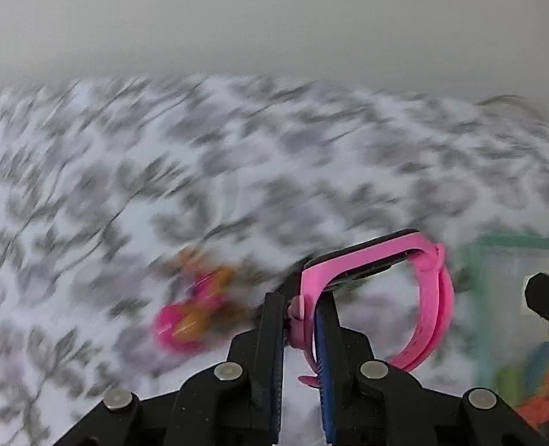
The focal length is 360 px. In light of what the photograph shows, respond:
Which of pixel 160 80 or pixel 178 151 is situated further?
pixel 160 80

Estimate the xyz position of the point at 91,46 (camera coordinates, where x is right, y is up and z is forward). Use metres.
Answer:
(-0.282, 0.262, 0.437)

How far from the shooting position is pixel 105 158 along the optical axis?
1.180 ft

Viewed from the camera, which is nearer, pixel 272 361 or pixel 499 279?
pixel 272 361

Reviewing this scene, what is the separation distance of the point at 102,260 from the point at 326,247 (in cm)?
20.0

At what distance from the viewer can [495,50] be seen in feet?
1.156

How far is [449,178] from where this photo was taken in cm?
32.5

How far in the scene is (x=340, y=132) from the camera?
36.3 cm

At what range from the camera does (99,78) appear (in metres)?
0.469

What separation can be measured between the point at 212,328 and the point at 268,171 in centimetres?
15.7

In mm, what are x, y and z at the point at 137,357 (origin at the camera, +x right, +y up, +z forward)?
(-106, -104, 247)

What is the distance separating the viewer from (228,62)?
1.454ft

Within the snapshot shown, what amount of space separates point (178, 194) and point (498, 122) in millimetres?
389

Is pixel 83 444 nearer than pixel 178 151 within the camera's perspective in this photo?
Yes

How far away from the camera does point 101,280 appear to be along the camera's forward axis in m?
0.282

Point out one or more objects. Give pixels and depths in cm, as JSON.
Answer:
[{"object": "pink watch", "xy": [377, 295], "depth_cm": 26.8}, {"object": "bed", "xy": [37, 191], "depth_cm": 34.2}]

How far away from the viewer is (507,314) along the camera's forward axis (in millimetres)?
245

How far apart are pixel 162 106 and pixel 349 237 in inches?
10.67
